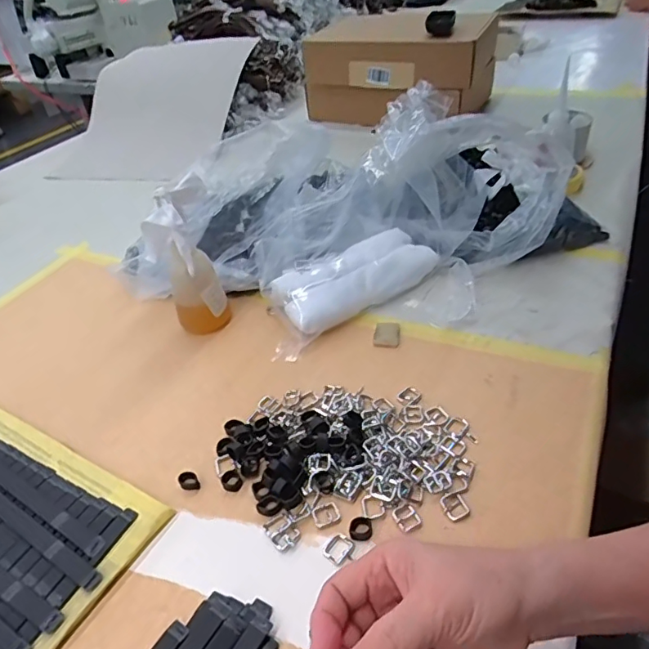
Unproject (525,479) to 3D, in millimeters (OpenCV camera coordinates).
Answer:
(174, 134, 435)

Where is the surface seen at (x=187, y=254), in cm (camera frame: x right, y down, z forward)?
(-15.0, -7.7, 55.2)

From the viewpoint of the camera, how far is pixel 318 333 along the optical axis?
0.613 meters

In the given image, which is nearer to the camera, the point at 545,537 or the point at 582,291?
the point at 545,537

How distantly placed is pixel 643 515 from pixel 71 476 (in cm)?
104.4

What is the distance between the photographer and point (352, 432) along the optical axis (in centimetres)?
48.0

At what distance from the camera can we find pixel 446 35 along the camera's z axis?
954 mm

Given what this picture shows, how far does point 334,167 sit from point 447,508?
59.3 centimetres

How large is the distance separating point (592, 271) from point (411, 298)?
9.62 inches

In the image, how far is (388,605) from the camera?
11.82 inches

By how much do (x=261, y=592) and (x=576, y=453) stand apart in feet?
0.959

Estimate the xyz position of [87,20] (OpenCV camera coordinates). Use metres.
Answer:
(-0.954, -1.224, 2.027)

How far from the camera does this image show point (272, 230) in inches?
26.43

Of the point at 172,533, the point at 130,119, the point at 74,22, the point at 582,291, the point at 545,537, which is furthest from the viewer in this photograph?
the point at 74,22

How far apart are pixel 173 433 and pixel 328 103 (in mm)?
906

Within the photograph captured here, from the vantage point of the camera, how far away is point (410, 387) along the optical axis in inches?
20.91

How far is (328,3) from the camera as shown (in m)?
1.562

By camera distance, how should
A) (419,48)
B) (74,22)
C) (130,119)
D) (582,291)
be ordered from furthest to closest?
(74,22)
(130,119)
(419,48)
(582,291)

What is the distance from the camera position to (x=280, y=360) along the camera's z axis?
0.590 meters

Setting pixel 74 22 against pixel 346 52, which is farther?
pixel 74 22

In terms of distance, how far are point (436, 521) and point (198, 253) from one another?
1.311ft

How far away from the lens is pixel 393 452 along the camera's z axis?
1.507 ft

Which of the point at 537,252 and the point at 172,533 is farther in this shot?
the point at 537,252
